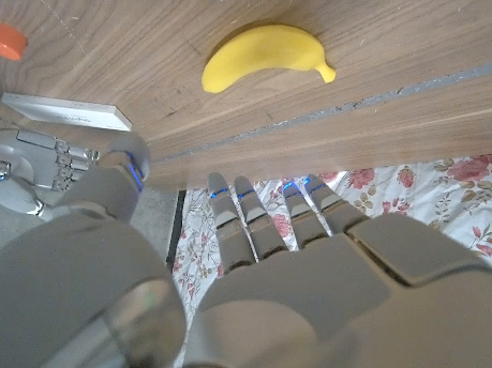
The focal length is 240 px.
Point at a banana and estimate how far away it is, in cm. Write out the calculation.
Pixel: (264, 57)
Opposite edges: (207, 62), (323, 51)
Span in the image = sqrt((323 - 207)^2 + (62 - 51)^2) = 117 px
Actual span: about 12.9 cm
Distance = focal length * actual span / span in the image = 240 * 12.9 / 117 = 26.5 cm
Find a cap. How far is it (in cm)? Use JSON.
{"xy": [6, 40], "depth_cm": 27.3}
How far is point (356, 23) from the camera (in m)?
0.233
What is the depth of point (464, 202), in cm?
44.6
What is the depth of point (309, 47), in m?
0.242
